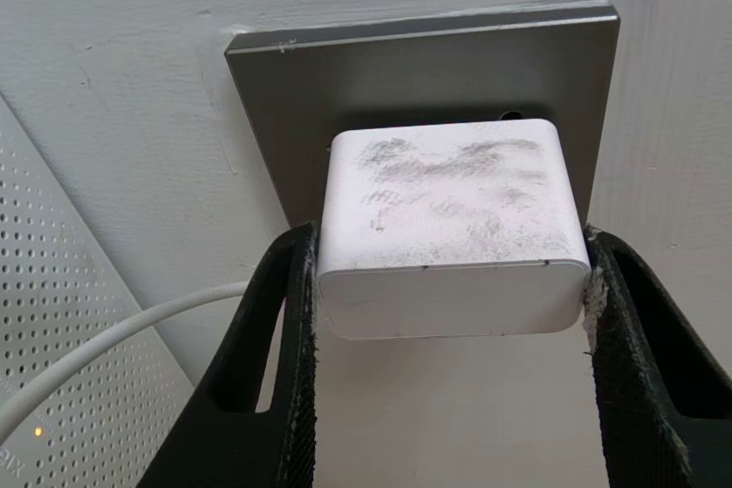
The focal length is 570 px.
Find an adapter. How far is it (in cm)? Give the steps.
Location: (451, 226)
Edge pixels: (319, 237), (580, 224)
Size in the image = sqrt((580 - 319)^2 + (237 - 224)^2) = 261 px
Real size ≈ 5.5 cm
Depth = focal length * real size / size in the image = 570 * 5.5 / 261 = 12.0 cm
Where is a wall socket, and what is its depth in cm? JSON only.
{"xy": [422, 70], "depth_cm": 12.8}
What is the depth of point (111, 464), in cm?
19.3
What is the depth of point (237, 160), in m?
0.160
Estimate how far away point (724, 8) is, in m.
0.124
